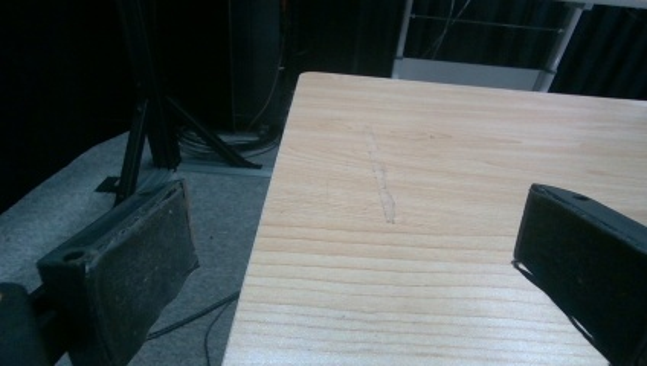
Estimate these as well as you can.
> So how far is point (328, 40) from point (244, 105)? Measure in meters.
Around 0.413m
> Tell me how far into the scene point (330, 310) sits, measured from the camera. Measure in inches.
Around 6.3in
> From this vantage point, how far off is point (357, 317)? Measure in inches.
Around 6.2in
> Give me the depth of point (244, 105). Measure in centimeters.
Around 125.9cm
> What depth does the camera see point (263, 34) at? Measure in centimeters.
Around 109.7cm
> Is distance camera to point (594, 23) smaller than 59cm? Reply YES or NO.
NO
